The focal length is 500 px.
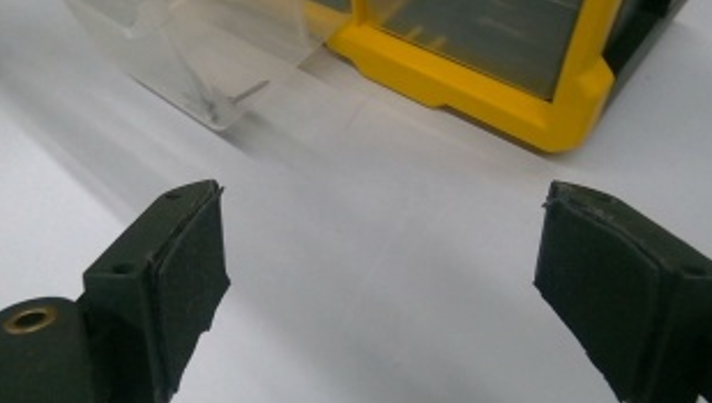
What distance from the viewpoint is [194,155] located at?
0.271 metres

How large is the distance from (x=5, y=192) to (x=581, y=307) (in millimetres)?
292

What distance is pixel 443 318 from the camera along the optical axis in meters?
0.207

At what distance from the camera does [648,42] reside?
0.238 meters

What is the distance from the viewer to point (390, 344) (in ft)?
0.665

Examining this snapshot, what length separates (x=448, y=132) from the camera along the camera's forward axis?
265 millimetres

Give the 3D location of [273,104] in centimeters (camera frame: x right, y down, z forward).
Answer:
(-4.8, -5.6, 28.8)

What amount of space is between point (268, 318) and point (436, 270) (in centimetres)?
7.6

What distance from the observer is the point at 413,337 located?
20.4 cm

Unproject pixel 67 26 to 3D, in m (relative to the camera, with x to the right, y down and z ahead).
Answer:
(-0.207, -0.126, 0.352)

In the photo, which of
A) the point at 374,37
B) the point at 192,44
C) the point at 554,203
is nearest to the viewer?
the point at 554,203

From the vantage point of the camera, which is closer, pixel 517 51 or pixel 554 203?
pixel 554 203

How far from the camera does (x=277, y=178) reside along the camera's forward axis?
257mm

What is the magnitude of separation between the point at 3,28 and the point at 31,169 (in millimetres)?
155

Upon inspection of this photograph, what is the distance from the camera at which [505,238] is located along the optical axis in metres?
0.226

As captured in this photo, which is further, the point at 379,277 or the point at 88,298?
the point at 379,277

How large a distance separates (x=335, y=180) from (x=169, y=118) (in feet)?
0.365

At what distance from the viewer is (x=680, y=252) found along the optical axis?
76 millimetres

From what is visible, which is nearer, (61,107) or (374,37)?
(374,37)

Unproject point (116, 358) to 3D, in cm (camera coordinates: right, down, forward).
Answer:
(-3.5, 2.3, 7.1)

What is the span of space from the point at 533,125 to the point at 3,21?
379 millimetres

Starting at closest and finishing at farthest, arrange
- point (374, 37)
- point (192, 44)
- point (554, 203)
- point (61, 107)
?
point (554, 203)
point (192, 44)
point (374, 37)
point (61, 107)
